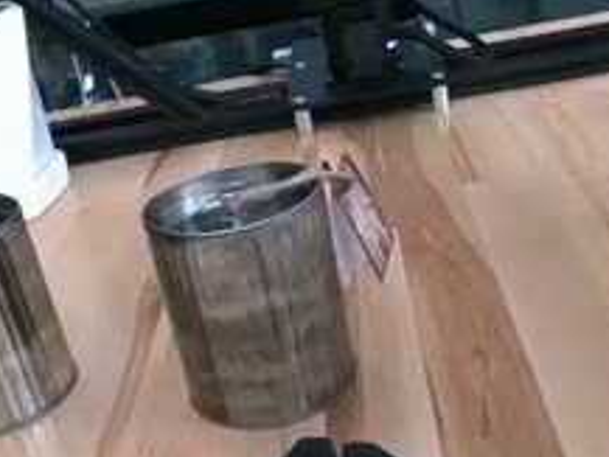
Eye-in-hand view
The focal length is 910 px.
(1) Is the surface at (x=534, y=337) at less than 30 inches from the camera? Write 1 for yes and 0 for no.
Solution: 1
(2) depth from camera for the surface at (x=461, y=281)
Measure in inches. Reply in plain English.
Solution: From the lens, the surface at (x=461, y=281) is about 18.2 inches away.
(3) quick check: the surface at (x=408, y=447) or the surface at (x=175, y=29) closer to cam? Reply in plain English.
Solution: Looking at the surface at (x=408, y=447) and the surface at (x=175, y=29), the camera sits closer to the surface at (x=408, y=447).
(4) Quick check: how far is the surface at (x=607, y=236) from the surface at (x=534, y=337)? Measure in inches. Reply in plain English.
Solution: The distance separating the surface at (x=607, y=236) and the surface at (x=534, y=337) is roughly 4.0 inches.
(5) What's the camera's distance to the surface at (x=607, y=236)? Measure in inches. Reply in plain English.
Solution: Measured from the camera, the surface at (x=607, y=236) is 18.9 inches away.
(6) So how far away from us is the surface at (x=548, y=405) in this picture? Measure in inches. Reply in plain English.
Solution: The distance from the camera to the surface at (x=548, y=405) is 14.1 inches.
